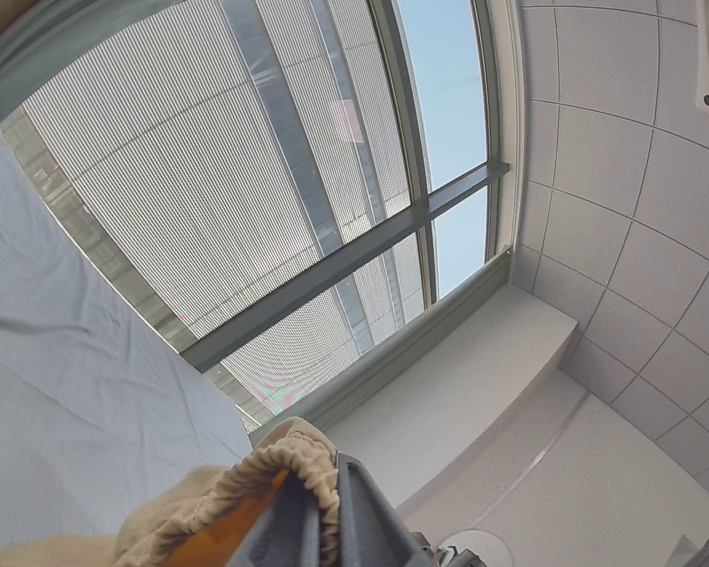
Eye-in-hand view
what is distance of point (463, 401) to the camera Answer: Point (463, 401) sits about 2.06 metres away.
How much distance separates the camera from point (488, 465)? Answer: Depth: 2.29 metres.
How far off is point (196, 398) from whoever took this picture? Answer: Around 1.04 metres.
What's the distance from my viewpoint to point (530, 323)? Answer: Point (530, 323) sits about 2.46 metres away.
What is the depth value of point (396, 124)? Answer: Looks like 1.57 metres.
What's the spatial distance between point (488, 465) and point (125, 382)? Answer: About 2.87 metres.
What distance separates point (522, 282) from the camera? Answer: 2.72 metres.
